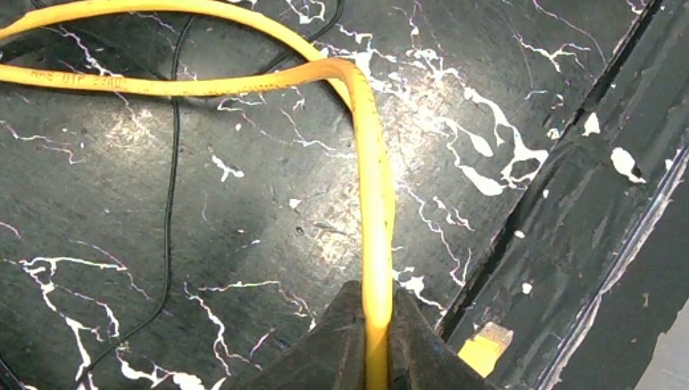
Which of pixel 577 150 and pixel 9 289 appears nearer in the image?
pixel 9 289

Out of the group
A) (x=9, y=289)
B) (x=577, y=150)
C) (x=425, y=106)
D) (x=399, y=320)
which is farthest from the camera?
(x=577, y=150)

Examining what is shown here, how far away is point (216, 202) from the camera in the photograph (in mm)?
267

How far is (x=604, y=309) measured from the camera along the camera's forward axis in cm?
31.3

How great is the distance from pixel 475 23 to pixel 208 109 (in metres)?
0.14

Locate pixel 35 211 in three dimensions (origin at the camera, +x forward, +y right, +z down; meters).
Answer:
(0.252, -0.131, 0.007)

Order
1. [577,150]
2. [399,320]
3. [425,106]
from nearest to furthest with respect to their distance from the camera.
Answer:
[399,320] → [425,106] → [577,150]

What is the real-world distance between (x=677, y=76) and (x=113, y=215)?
0.31m

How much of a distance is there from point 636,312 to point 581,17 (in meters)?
0.17

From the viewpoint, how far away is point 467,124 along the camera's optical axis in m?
0.29

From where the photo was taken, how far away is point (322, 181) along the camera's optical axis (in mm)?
277

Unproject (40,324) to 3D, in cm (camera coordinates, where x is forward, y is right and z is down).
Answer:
(25.4, -13.1, 5.6)

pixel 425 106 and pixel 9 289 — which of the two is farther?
pixel 425 106

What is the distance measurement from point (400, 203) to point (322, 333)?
0.18 m

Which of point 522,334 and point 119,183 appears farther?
point 522,334

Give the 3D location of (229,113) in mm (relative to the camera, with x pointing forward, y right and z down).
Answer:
(267, -51, -37)

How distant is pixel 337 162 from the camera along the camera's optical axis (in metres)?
0.28

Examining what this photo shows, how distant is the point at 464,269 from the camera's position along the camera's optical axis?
294 millimetres

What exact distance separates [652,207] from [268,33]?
0.761ft

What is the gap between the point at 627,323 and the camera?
0.32m

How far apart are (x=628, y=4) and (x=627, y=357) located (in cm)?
19.9

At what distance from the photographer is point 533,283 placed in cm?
30.5

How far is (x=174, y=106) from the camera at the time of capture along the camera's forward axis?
10.30 inches
